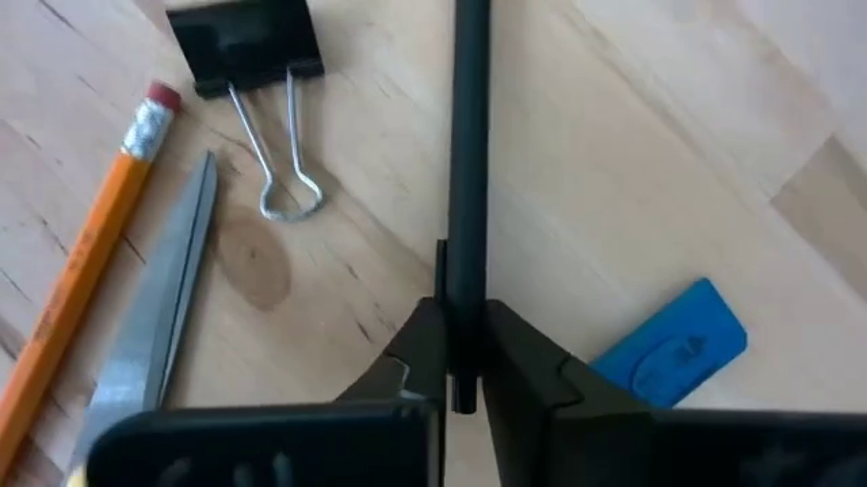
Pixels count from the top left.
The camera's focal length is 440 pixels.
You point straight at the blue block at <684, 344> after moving 2.1in to the right and 0.3in down.
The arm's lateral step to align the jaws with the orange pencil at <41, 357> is 3.9in to the left.
